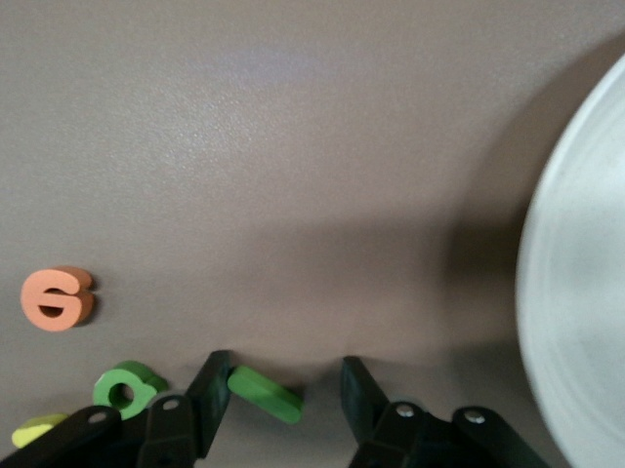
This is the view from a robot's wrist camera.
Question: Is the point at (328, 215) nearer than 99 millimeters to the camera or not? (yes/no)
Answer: no

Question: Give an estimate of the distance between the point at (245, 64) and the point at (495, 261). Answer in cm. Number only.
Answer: 12.0

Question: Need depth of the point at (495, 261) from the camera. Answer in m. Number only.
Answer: 0.141

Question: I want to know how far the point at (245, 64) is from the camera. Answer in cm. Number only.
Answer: 14.1

